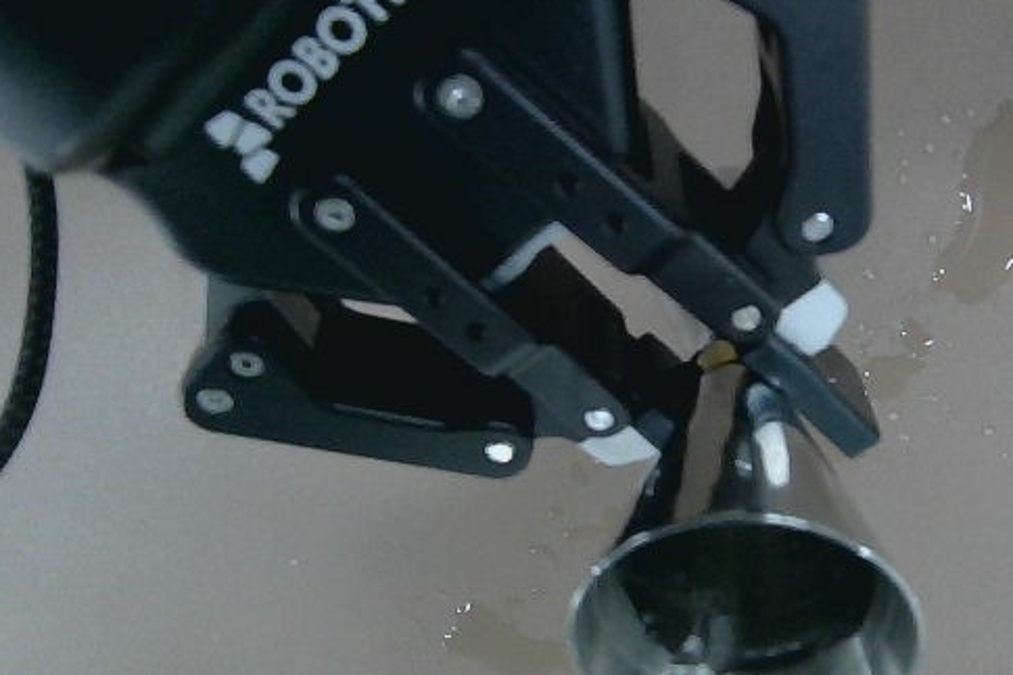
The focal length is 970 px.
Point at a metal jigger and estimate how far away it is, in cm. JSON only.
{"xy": [746, 573], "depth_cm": 14.5}
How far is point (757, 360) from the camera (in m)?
0.169
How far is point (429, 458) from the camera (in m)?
0.175
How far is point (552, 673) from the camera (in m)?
0.392
